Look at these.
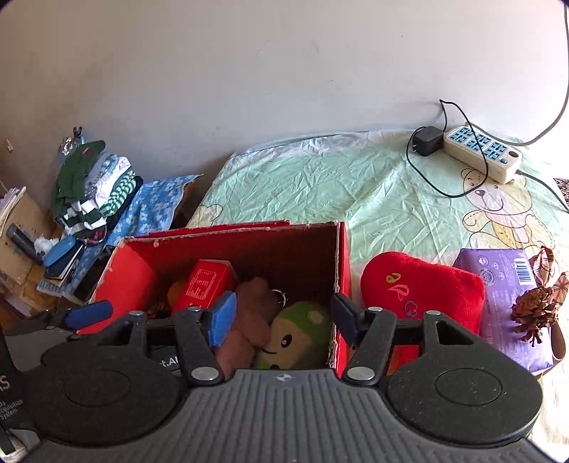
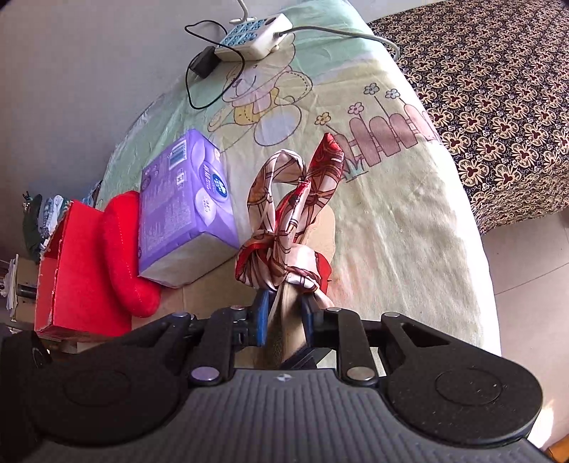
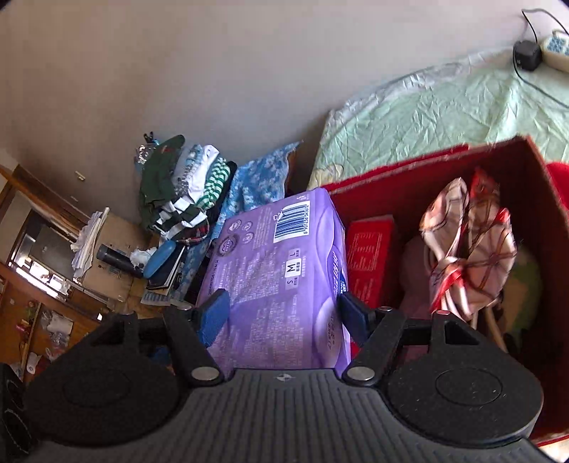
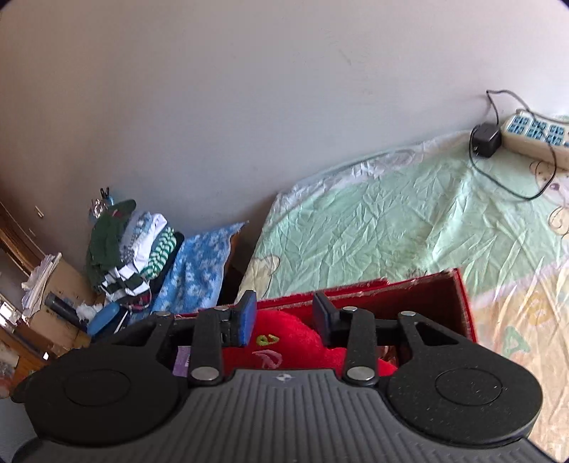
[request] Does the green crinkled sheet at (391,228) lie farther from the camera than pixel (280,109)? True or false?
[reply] false
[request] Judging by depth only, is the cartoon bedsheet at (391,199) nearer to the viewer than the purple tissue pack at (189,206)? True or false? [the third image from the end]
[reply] true
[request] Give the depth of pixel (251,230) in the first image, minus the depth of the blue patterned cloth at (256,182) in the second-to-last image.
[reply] -0.374 metres
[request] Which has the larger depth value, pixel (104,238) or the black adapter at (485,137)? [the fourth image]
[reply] pixel (104,238)
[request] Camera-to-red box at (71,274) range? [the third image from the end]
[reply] approx. 0.270 metres
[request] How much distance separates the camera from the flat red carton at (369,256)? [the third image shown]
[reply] approx. 0.214 metres
